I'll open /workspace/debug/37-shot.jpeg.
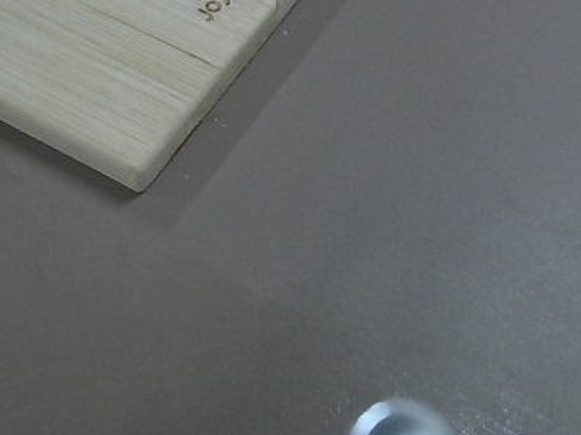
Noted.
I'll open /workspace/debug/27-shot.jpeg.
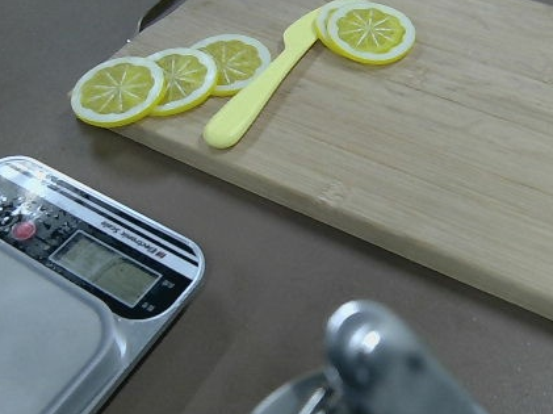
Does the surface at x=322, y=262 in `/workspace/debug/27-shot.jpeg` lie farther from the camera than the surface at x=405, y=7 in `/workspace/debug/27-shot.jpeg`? No.
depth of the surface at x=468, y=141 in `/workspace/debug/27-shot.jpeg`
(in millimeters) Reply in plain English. Maybe 343 millimeters.
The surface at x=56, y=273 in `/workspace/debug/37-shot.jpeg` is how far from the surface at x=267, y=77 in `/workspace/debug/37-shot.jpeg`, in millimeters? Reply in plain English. 130 millimeters or so.
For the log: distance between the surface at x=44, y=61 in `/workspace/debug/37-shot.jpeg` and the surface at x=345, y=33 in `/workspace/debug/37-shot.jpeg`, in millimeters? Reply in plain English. About 140 millimeters apart.
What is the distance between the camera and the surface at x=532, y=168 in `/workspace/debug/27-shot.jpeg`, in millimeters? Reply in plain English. The surface at x=532, y=168 in `/workspace/debug/27-shot.jpeg` sits about 327 millimeters away.
